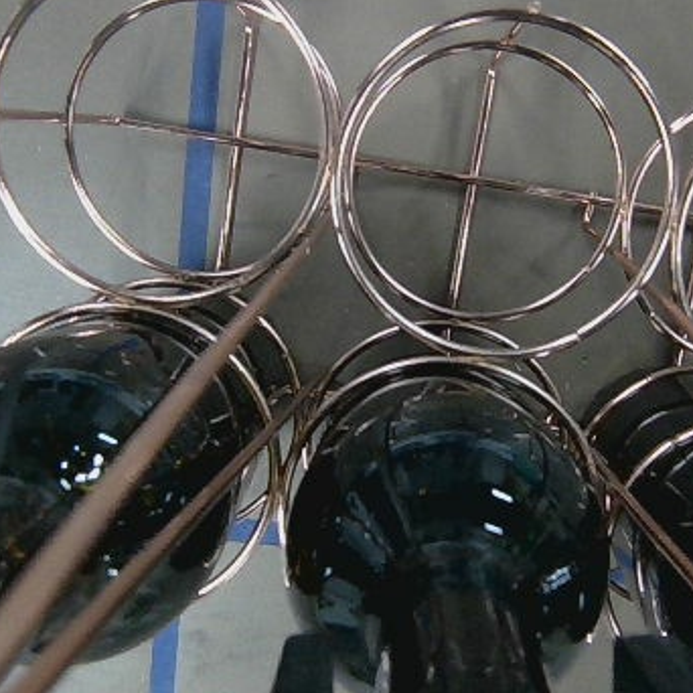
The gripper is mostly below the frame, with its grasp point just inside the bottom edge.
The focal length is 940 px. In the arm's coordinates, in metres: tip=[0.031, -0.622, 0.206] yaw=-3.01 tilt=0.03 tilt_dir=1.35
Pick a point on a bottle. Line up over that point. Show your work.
Bottle: at (448, 540)
Spot straight below the gripper: (440, 426)
Gap right in the image ~ -0.003 m
Gap up in the image ~ 0.016 m (measured parallel to the ground, though from here the point appears below the landing spot)
Image right, in the arm's axes = (cos(yaw), sin(yaw)) = (cos(-3.01), sin(-3.01)) = (-0.991, -0.131)
Image up, in the arm's axes = (-sin(yaw), cos(yaw)) = (0.131, -0.991)
Move = gap right * image right + gap up * image up = -0.003 * (-0.991, -0.131) + 0.016 * (0.131, -0.991) = (0.005, -0.015) m
New position = tip + move = (0.031, -0.622) + (0.005, -0.015) = (0.036, -0.637) m
Length of the move = sqrt(0.005**2 + (-0.015)**2) = 0.016 m
Lined up already (within 0.02 m)? 0.016 < 0.02, so yes
